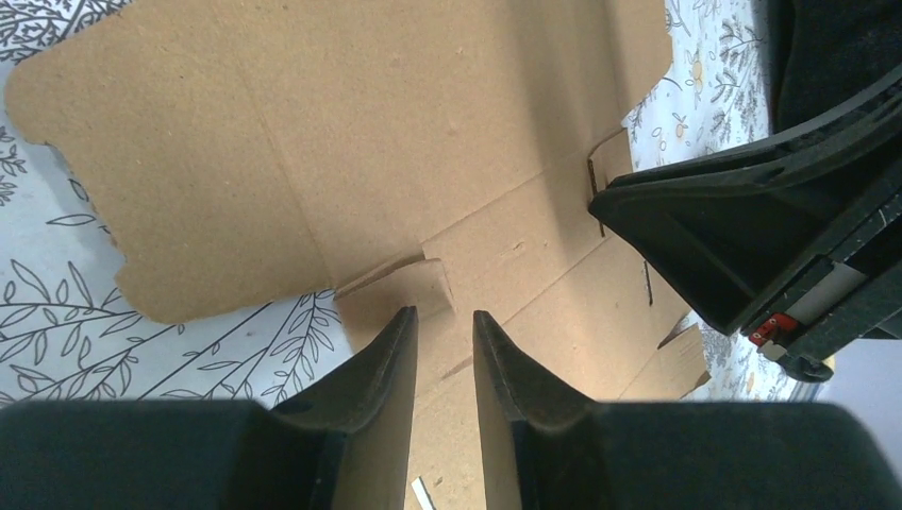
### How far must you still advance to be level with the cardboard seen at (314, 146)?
About 28 millimeters

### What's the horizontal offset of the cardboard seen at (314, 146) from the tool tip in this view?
38 millimeters to the left

